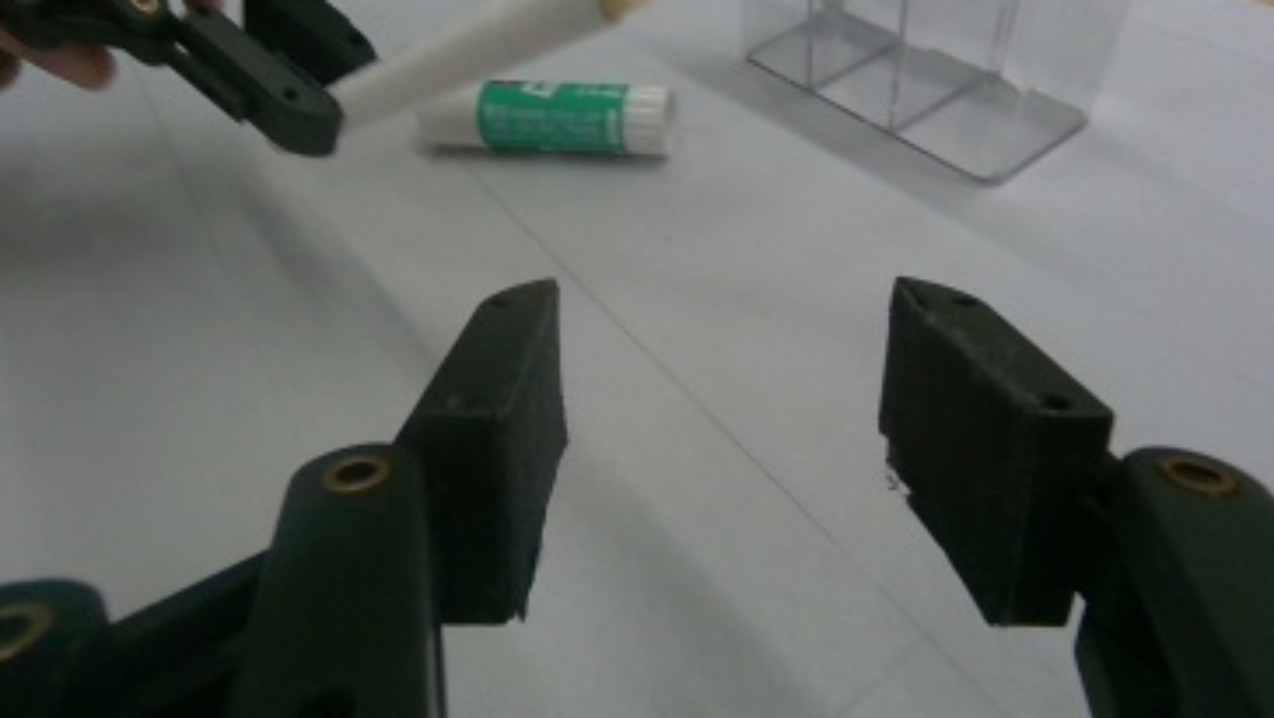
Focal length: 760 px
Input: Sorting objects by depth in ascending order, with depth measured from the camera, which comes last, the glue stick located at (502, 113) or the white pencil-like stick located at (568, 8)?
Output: The glue stick.
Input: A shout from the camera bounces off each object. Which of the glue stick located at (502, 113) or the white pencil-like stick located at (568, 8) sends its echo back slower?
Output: The glue stick.
